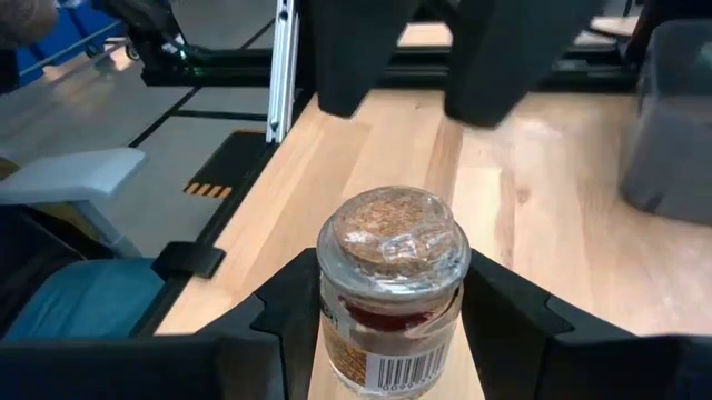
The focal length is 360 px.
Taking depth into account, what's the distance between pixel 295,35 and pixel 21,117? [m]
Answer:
3.12 m.
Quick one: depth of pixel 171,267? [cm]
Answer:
28 cm.
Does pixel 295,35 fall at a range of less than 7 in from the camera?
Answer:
No.
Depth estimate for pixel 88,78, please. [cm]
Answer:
283 cm.
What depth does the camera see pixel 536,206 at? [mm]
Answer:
277 mm.
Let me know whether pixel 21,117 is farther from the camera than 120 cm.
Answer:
Yes.
